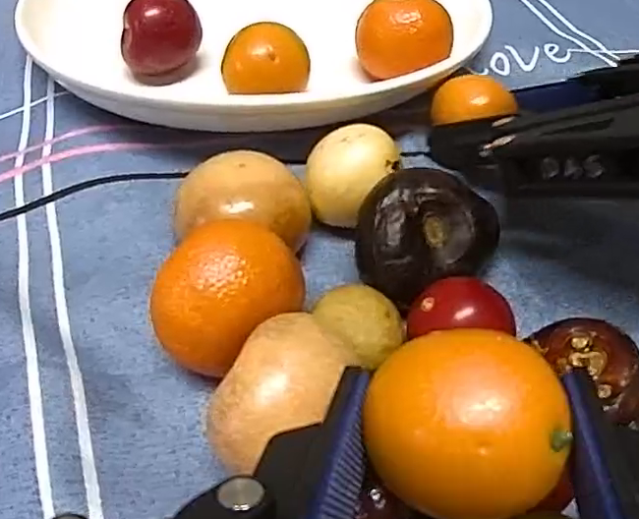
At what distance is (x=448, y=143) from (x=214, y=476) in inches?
5.79

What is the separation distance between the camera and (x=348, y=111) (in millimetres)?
232

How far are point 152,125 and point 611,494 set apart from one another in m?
0.228

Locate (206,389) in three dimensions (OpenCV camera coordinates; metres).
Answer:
(-0.034, 0.038, 0.173)

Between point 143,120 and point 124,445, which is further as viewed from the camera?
point 143,120

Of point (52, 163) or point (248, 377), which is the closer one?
point (248, 377)

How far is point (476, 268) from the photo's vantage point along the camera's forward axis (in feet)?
0.616

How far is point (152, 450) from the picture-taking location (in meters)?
0.157

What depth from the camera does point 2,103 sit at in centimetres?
26.3

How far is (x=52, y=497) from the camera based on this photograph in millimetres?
141

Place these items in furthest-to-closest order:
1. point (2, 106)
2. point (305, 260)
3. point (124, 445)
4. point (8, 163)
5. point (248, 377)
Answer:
point (2, 106)
point (8, 163)
point (305, 260)
point (124, 445)
point (248, 377)

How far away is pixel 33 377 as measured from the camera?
0.162 meters

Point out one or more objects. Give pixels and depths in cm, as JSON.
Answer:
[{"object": "large orange", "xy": [468, 424], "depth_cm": 9.7}]

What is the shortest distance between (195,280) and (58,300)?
0.228 ft

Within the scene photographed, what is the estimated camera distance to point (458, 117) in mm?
228

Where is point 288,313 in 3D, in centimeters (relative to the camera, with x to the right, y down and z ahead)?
(-0.9, 1.4, 16.3)

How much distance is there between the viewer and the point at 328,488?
3.36 inches

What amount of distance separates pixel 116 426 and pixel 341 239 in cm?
10.2
